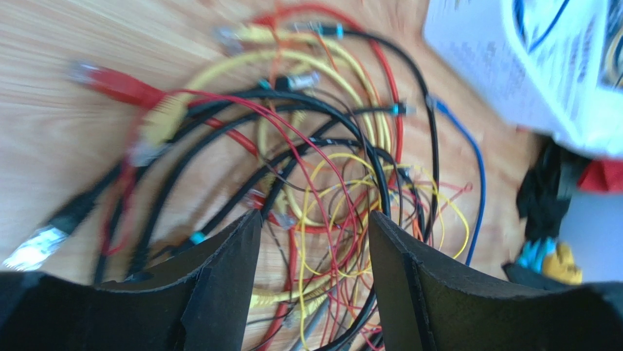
estimated width of the red plug	1.4 centimeters
the red plug distance to camera	16.6 centimeters
